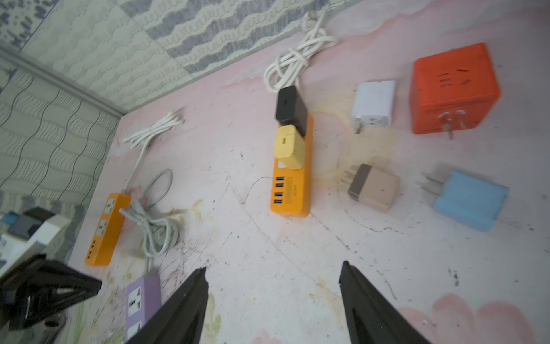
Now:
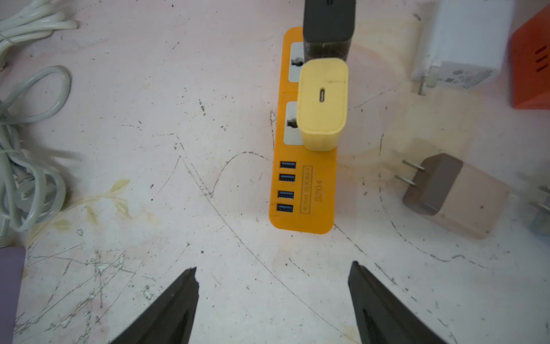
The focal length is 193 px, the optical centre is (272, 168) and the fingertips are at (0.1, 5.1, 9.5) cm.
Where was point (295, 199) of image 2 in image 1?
[283, 196]
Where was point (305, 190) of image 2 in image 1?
[288, 190]
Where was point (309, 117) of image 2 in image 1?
[278, 151]
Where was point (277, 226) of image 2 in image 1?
[274, 211]
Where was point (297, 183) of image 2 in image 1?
[284, 187]
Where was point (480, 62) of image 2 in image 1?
[378, 113]
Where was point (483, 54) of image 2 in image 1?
[379, 109]
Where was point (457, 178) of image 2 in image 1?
[368, 175]
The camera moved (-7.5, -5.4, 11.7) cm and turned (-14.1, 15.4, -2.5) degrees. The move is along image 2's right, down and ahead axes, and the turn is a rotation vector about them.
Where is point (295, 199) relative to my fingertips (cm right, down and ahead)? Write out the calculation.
Match in image 1: (283, 196)
Lens distortion: small
Corrected for the turn = (283, 196) rotated by (14.1, -15.4, 2.5) degrees = (230, 147)
Disparity in x = 230 - 295 = -65 px
Pixels from centre = 230 - 272 = -42 px
Depth = (focal length * move right - pixels from centre * move ahead) / disparity = (193 * (-7.5) - (-42) * 11.7) / (-65) = (-1447.5 - (-491.4)) / (-65) = -956.1 / (-65) = 14.7 cm
Right of the camera: about 1.8 cm
Down from the camera: about 2.2 cm
Offset = (right, down, depth) - fingertips = (1.8, 2.2, 14.7) - (0.1, 5.1, 9.5) = (1.7, -2.9, 5.2) cm
If I closed now, would that point be between the fingertips? no
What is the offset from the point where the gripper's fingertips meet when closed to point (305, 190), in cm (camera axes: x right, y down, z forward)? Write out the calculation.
Match in image 1: (288, 190)
Lens distortion: small
Corrected for the turn = (288, 190) rotated by (14.1, -15.4, 2.5) degrees = (235, 141)
Disparity in x = 235 - 305 = -70 px
Pixels from centre = 235 - 272 = -37 px
Depth = (focal length * move right - pixels from centre * move ahead) / disparity = (193 * (-7.5) - (-37) * 11.7) / (-70) = (-1447.5 - (-432.9)) / (-70) = -1014.6 / (-70) = 14.5 cm
Right of the camera: about 2.5 cm
Down from the camera: about 1.5 cm
Offset = (right, down, depth) - fingertips = (2.5, 1.5, 14.5) - (0.1, 5.1, 9.5) = (2.4, -3.6, 5.0) cm
If I closed now, would that point be between the fingertips? no
